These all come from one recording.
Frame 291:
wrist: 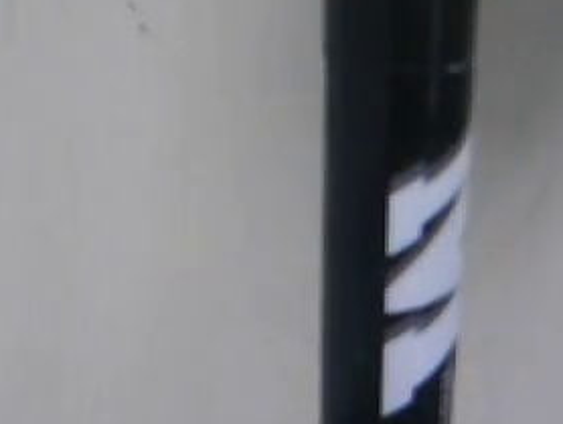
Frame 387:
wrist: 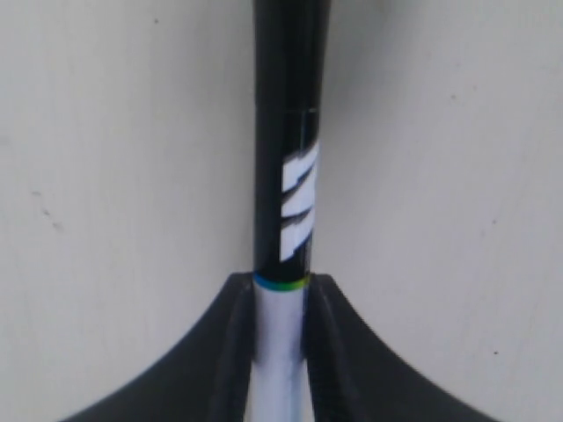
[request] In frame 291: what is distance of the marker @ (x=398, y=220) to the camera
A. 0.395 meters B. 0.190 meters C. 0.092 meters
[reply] C. 0.092 meters
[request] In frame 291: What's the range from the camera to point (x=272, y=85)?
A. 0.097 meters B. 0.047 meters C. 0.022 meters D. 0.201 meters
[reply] D. 0.201 meters
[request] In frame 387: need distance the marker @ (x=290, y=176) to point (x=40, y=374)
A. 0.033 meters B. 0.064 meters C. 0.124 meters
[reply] C. 0.124 meters
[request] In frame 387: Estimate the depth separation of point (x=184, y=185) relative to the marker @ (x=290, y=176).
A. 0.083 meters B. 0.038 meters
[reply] B. 0.038 meters
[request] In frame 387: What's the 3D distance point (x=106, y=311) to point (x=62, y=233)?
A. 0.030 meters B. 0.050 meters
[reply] A. 0.030 meters
